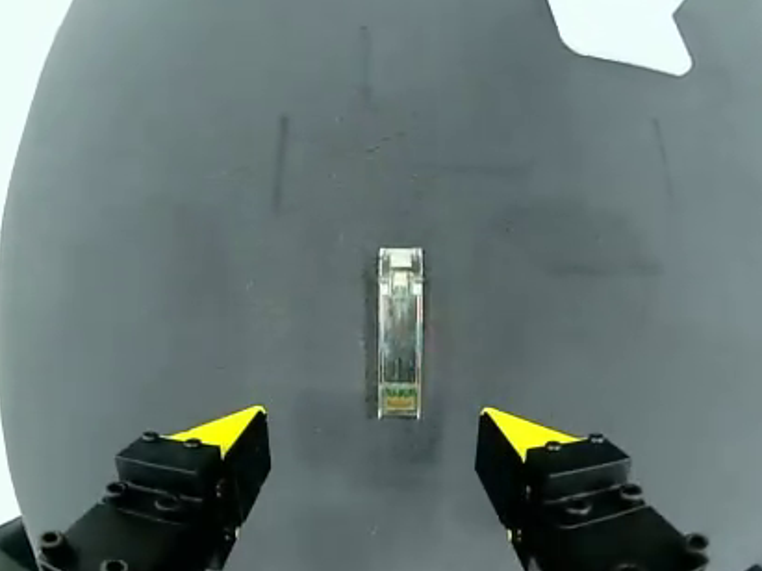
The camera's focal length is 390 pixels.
> How wide is the optical module, for grasping purposes? Answer in inches.
Approx. 0.6 inches.
> wondering how long the optical module is
Answer in inches.
Approx. 2.3 inches.
> what is distance of the optical module to the camera
Answer in inches.
Approx. 5.1 inches.
